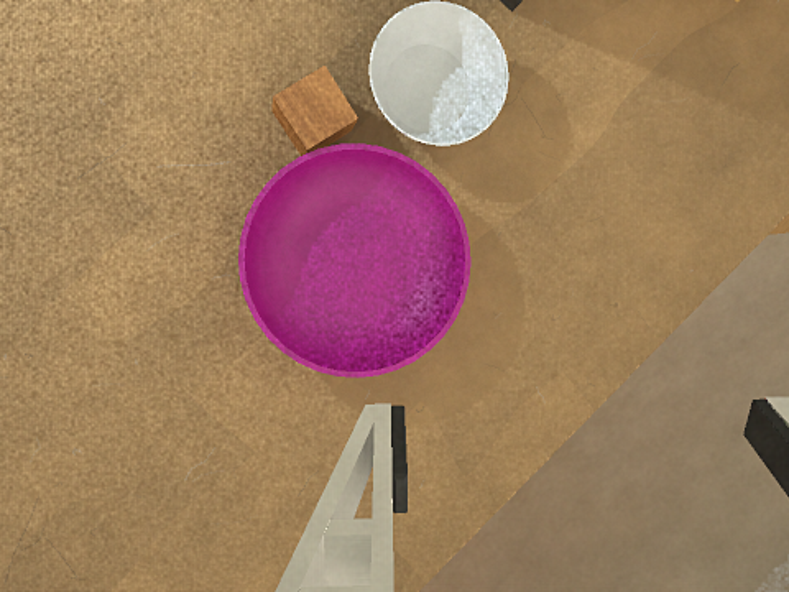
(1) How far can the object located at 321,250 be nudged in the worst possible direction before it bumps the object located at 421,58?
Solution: roughly 0.01m
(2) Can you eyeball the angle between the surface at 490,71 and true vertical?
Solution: roughly 22°
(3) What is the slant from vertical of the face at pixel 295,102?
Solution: roughly 90°
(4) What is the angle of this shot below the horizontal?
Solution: roughly 80°
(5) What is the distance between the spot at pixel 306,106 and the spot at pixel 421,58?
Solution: roughly 0.08m
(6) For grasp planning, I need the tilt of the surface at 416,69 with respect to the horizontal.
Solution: roughly 0°
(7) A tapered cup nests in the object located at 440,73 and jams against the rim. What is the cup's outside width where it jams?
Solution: roughly 0.07m
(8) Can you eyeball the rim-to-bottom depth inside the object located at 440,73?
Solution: roughly 0.03m
